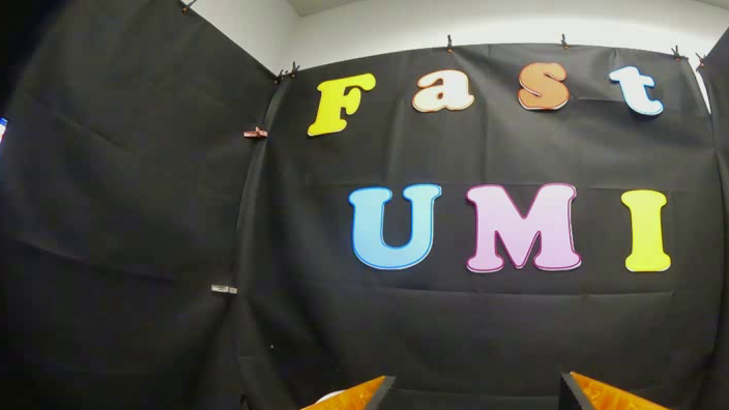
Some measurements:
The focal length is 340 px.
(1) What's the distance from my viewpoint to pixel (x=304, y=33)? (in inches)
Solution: 103.7 inches
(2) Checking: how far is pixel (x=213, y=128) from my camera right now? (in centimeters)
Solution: 145.2 centimeters
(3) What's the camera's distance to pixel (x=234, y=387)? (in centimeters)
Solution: 118.0 centimeters
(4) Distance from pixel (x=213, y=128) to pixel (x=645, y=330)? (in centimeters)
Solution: 190.6 centimeters
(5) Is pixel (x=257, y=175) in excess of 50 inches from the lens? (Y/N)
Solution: Y
